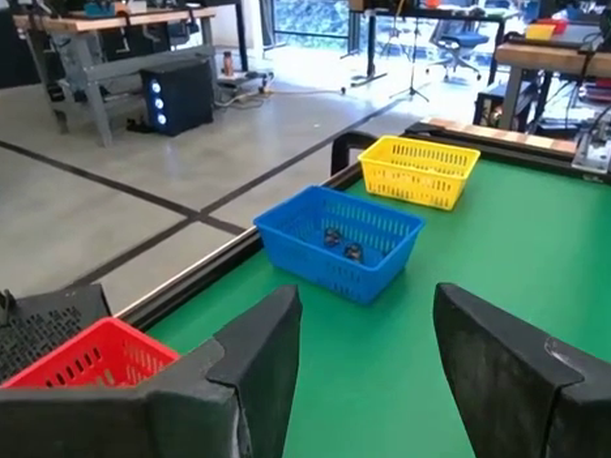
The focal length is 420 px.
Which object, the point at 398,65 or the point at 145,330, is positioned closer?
the point at 145,330

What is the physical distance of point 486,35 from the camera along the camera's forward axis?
376.2cm

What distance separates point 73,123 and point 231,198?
2019 mm

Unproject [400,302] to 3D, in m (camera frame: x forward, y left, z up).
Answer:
(0.435, -0.099, -0.076)

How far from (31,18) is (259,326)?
11.540ft

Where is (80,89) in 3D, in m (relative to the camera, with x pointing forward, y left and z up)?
(3.158, 1.640, 1.021)

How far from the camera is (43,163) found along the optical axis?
9.133ft

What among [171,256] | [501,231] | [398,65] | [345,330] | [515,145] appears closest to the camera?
[345,330]

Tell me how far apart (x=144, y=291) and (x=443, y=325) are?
66.89 inches

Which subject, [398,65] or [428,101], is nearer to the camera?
[428,101]

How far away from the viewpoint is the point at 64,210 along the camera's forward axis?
223.5 cm

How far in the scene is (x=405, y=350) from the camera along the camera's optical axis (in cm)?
38.0

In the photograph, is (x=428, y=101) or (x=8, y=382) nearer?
(x=8, y=382)

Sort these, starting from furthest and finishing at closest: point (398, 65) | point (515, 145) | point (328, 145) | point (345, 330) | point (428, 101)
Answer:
point (398, 65)
point (428, 101)
point (328, 145)
point (515, 145)
point (345, 330)

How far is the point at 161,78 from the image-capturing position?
9.708 ft

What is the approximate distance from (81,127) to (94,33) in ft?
2.533

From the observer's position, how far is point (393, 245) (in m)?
0.497

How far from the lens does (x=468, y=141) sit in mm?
788

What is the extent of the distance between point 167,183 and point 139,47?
4.568 ft

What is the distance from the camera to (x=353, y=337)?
39.8 cm

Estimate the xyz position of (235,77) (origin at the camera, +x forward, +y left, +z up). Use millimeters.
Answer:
(3977, 646, 1412)

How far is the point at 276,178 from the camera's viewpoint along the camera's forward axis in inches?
96.71

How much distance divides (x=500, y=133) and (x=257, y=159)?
79.82 inches
